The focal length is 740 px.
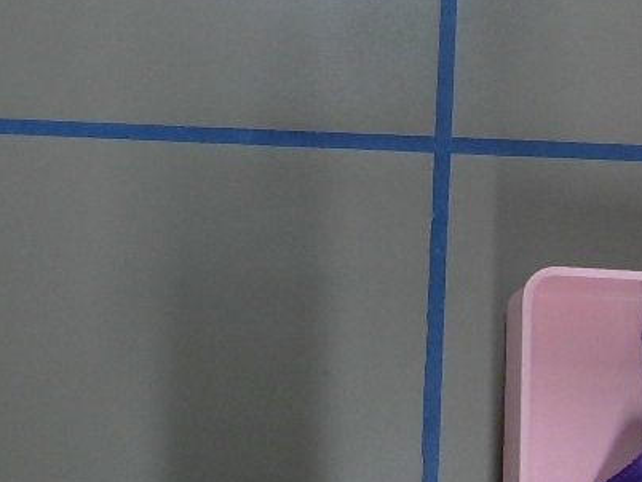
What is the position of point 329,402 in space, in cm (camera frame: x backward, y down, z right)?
(-43.8, 9.4, 0.5)

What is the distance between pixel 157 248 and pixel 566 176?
0.250 meters

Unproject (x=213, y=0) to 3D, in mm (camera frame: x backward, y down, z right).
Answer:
(-461, -152, -68)

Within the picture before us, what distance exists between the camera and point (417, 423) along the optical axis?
17.02 inches

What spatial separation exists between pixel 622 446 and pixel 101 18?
405 mm

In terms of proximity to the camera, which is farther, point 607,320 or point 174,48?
point 174,48

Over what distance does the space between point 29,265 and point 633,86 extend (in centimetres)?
38.2

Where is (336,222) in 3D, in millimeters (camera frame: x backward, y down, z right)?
(-445, -11, 9)

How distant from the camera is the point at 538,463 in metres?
0.421

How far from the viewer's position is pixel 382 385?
0.436 m

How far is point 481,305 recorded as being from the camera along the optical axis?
0.433 metres

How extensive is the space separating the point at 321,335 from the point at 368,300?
0.112 feet

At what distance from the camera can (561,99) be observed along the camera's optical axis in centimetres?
43.6

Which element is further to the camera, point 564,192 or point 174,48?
point 174,48

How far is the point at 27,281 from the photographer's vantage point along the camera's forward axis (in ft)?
1.510

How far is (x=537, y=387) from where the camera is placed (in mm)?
423

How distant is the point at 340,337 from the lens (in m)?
0.440

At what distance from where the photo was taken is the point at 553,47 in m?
0.439

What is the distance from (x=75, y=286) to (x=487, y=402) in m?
0.255

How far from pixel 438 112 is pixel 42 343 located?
0.277 meters
